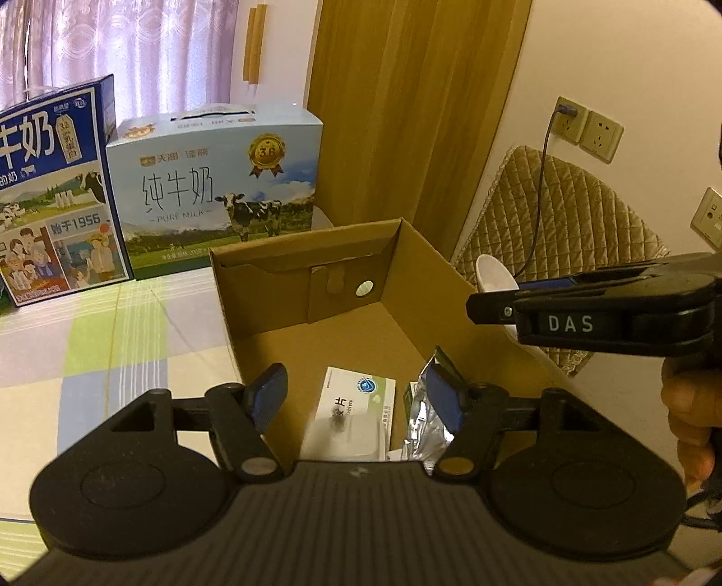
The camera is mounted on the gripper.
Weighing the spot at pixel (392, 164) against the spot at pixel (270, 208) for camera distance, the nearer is the spot at pixel (270, 208).
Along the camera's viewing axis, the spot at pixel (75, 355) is 29.6cm out.
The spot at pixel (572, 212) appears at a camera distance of 57.2cm.
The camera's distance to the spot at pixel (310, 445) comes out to 26.8cm.
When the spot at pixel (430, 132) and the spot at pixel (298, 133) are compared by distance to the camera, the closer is the spot at pixel (298, 133).
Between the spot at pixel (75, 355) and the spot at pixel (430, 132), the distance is 74.1cm.
